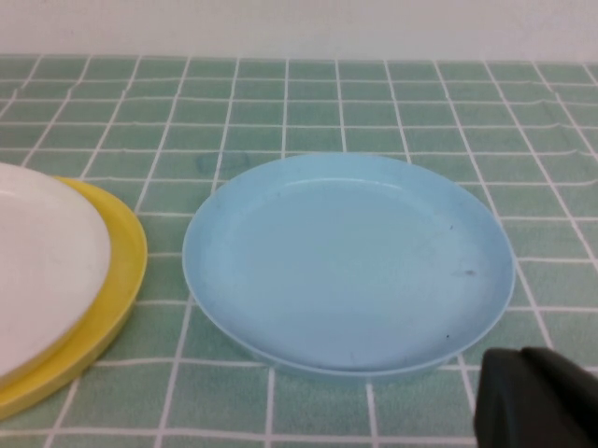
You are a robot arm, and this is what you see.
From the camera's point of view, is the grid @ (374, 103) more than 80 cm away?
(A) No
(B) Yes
A
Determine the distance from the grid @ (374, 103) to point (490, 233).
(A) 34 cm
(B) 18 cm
B
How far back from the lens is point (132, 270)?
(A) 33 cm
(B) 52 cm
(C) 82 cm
A
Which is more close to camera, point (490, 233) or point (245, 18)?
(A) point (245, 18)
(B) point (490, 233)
B
